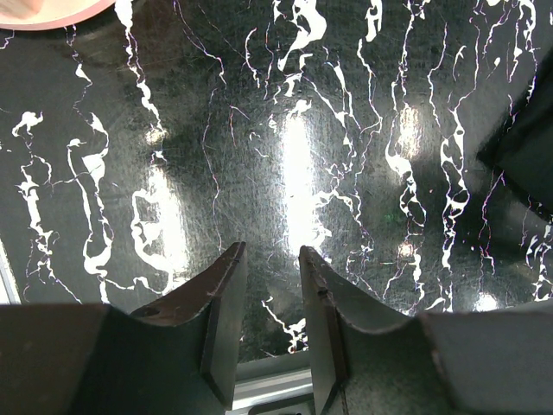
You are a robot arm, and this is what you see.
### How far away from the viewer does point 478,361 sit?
Somewhere near 31 millimetres.

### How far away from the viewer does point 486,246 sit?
Somewhere near 344 millimetres.

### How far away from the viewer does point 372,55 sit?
Somewhere near 264 millimetres.

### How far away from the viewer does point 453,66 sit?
Somewhere near 281 millimetres.

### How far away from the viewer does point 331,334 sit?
Somewhere near 64 millimetres.

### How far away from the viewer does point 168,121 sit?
Somewhere near 244 millimetres.

